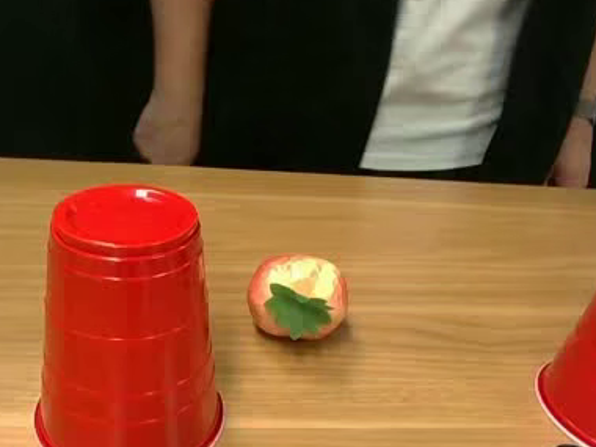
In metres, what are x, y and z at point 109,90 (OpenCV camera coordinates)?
(-0.201, -0.142, 0.650)

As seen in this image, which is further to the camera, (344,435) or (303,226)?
(303,226)

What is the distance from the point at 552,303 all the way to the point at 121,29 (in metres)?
0.479

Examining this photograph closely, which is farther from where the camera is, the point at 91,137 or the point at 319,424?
the point at 91,137

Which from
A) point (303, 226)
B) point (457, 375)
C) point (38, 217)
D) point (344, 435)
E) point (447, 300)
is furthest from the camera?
point (303, 226)

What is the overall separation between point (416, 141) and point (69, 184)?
0.372 meters

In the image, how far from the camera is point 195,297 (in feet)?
0.862

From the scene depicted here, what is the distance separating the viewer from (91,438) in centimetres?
25.8

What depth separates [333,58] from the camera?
0.633 meters

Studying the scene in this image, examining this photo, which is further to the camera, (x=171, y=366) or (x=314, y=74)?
(x=314, y=74)

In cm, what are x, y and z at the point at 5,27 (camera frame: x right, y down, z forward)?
(-29.4, -19.8, 60.9)

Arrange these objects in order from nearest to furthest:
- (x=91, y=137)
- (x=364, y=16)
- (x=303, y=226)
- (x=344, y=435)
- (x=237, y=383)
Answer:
(x=344, y=435)
(x=237, y=383)
(x=303, y=226)
(x=364, y=16)
(x=91, y=137)

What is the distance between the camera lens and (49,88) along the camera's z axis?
2.097 feet

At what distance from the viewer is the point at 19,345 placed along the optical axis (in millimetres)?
335

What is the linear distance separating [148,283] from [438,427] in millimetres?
178

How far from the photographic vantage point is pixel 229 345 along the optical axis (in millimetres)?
362

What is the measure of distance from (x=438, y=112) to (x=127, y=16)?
339mm

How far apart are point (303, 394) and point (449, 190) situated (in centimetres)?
36.3

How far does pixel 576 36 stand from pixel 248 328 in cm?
48.8

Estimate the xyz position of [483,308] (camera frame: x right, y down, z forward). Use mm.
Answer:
(129, 60, 438)

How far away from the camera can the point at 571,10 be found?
647 mm

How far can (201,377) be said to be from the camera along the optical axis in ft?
0.911

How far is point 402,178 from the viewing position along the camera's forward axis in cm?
64.9
